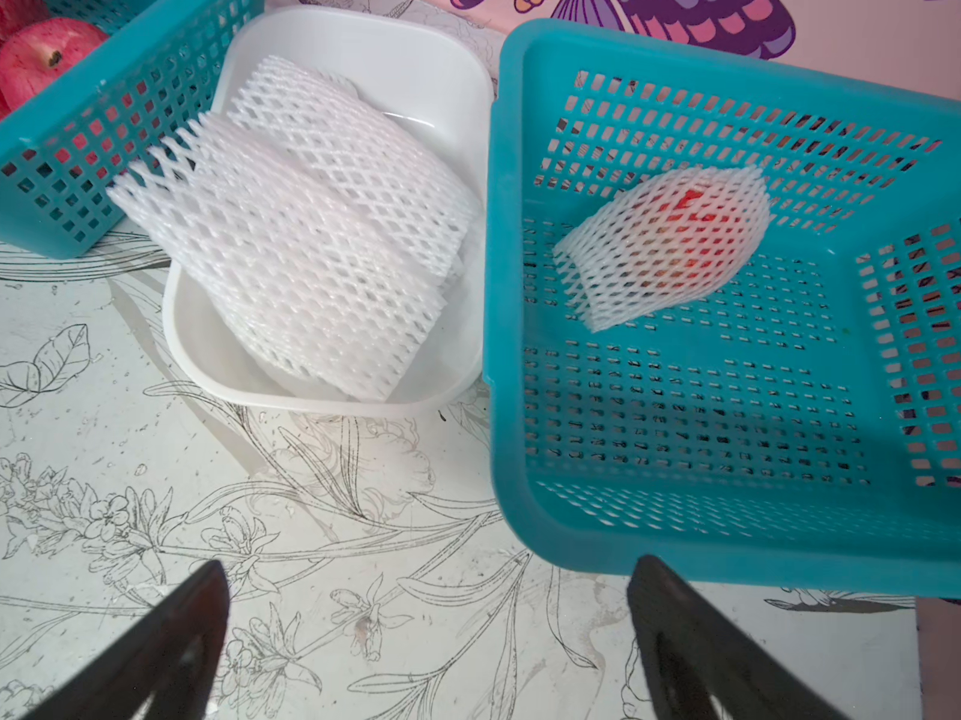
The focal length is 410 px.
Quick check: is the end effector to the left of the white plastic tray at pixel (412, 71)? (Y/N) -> N
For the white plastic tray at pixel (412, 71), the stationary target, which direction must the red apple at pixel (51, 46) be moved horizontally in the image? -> Right
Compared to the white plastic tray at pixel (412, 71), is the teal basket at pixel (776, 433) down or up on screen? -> Down
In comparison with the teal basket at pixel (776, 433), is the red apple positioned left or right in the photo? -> Left
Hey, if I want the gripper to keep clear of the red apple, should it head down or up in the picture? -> Down
